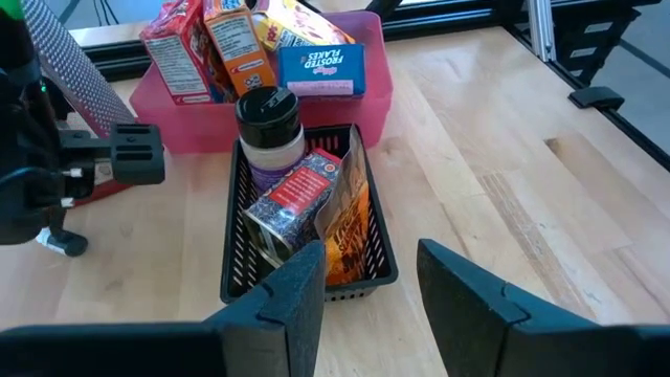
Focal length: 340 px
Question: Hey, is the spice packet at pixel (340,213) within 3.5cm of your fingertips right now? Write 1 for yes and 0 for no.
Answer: 0

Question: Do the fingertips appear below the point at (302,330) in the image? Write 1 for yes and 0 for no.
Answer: 0

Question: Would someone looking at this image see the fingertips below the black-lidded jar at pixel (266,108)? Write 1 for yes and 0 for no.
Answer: 1

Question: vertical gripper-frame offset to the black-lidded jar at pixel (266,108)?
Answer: Up 3.0cm

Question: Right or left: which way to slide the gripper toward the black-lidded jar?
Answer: Left

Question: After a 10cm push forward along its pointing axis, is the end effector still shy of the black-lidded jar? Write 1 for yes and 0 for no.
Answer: 1

